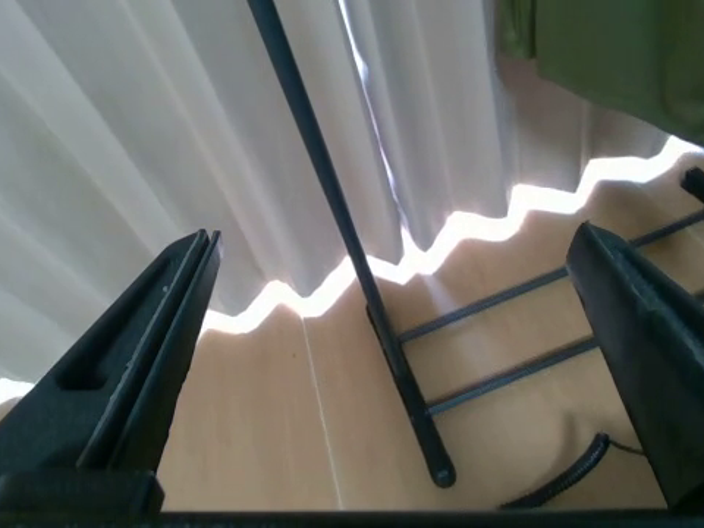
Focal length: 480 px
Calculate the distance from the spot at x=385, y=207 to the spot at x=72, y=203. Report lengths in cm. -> Roughly 46.6 cm in a straight line.
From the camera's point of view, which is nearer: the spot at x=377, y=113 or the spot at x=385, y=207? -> The spot at x=377, y=113 is closest.
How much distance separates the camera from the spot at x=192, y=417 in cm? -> It's 88.8 cm away.
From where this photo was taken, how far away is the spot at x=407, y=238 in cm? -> About 86.9 cm.
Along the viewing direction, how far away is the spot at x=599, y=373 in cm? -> Roughly 74.7 cm from the viewpoint.
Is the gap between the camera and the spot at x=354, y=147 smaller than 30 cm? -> no
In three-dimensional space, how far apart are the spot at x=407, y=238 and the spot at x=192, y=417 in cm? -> 51.6 cm
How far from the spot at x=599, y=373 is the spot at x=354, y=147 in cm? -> That's roughly 52.1 cm.
